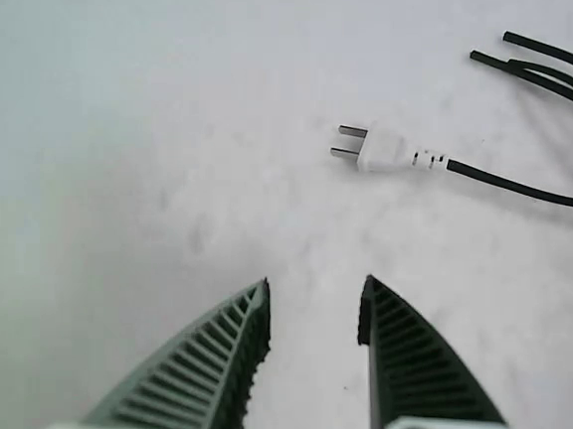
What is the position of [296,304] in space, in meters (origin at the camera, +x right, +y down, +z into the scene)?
(0.004, 0.035, 0.175)

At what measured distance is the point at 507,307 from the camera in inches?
6.67

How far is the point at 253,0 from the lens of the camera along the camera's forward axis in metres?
0.22

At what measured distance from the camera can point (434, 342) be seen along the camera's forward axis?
10.7cm

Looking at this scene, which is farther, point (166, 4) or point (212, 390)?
point (166, 4)

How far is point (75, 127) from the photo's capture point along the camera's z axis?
0.21 meters

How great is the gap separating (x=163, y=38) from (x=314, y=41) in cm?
7.4

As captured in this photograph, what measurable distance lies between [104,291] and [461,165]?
15.2cm

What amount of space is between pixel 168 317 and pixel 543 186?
0.518 feet

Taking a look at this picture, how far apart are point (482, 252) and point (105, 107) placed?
0.18 m

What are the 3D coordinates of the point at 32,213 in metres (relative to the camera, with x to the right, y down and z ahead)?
(-0.110, -0.001, 0.197)

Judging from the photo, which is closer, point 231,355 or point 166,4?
point 231,355

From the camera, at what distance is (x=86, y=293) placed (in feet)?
0.60

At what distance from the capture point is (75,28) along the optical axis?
226 millimetres

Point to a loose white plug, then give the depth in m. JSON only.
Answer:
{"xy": [383, 149], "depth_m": 0.183}

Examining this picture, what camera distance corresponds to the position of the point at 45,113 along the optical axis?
21.2 cm

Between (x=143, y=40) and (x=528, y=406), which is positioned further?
(x=143, y=40)

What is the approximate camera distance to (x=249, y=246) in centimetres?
18.4
